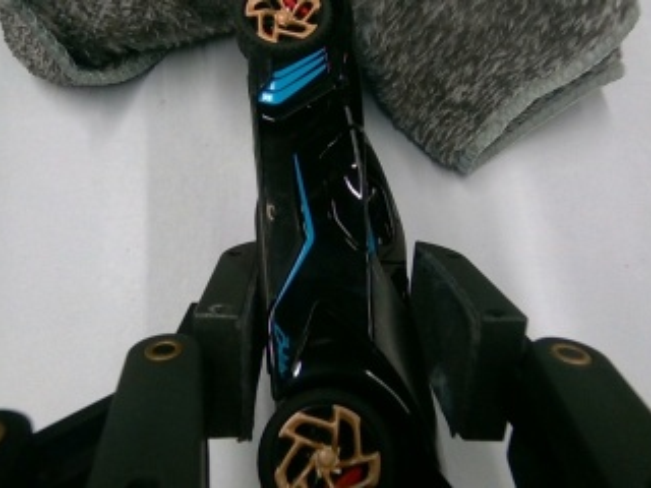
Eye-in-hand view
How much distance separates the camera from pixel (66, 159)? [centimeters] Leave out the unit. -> 14.7
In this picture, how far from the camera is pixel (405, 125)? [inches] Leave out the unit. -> 6.3
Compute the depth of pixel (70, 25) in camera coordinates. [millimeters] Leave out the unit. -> 140
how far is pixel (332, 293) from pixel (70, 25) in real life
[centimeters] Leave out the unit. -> 13.5
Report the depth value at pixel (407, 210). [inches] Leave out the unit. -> 6.1
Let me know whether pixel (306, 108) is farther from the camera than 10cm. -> No.
